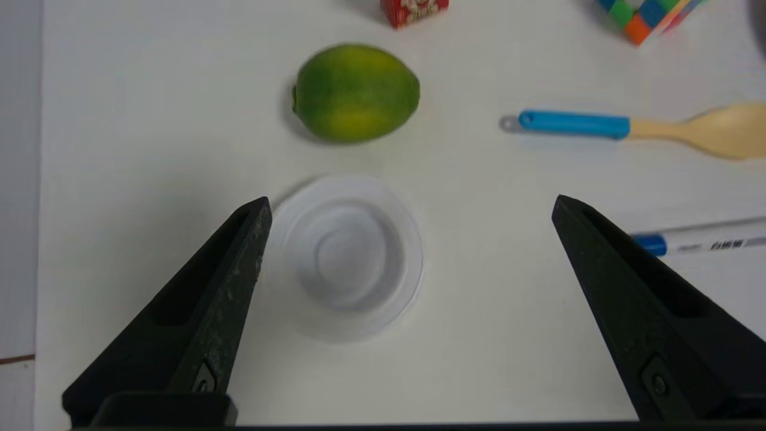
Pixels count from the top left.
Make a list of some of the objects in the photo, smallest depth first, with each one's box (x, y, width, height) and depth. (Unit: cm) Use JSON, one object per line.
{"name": "blue and white marker", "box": [632, 218, 134, 39], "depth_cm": 24.0}
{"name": "wooden spoon", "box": [519, 103, 247, 57], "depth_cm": 26.3}
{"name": "white plate", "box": [266, 175, 157, 167], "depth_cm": 27.6}

